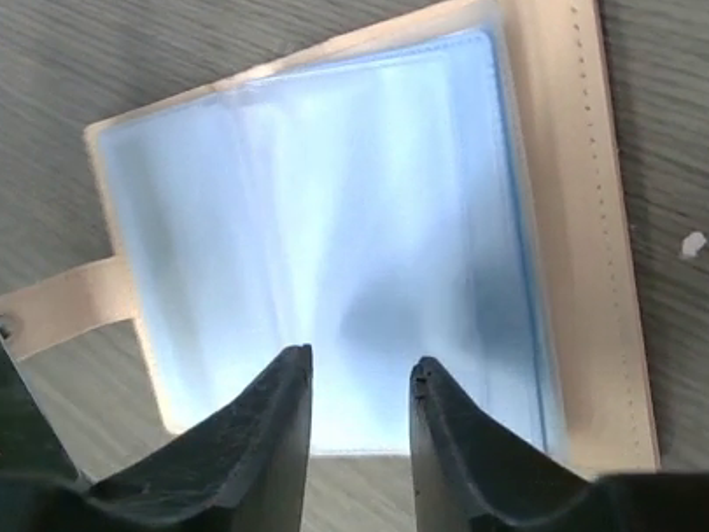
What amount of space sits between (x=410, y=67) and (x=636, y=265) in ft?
0.20

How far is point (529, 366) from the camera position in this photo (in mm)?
142

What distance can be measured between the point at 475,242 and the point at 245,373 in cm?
8.5

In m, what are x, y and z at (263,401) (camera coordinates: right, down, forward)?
(-0.015, 0.022, 0.111)

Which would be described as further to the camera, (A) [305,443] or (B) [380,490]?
(B) [380,490]

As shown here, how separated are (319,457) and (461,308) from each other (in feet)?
0.25

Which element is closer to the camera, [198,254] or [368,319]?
[368,319]

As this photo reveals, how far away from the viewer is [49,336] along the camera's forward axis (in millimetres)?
219

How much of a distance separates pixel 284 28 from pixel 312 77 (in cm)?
2.1

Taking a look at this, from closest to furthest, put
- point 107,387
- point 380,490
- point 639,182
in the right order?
point 639,182 < point 380,490 < point 107,387

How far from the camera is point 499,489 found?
75mm

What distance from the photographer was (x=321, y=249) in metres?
0.17

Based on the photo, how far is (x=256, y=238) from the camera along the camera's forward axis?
0.18 meters

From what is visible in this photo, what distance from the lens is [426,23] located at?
142 mm

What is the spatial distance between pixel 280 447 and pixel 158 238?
0.12m

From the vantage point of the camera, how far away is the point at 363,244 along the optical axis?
0.16 m

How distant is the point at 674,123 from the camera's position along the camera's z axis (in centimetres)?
12.3

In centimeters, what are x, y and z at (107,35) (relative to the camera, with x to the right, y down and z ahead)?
(-7.3, -6.8, 20.5)

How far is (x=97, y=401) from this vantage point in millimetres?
265

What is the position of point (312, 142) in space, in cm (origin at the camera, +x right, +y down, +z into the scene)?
(-1.0, -2.8, 16.0)

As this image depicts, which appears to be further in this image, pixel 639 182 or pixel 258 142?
pixel 258 142

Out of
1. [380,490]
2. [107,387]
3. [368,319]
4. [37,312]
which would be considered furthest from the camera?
[107,387]

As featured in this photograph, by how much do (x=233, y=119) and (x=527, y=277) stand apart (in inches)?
3.28
